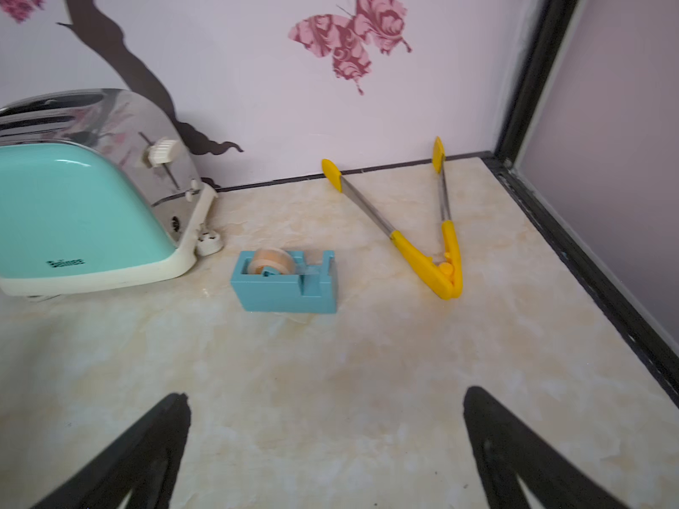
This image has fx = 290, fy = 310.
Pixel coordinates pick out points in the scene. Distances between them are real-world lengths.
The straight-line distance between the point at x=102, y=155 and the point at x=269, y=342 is 25.3 cm.
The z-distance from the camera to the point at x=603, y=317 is 32.0 cm.
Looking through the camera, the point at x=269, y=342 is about 32.7 cm away.
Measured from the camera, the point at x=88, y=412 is 29.1 cm away.
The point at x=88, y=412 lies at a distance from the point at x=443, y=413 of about 35.9 cm.
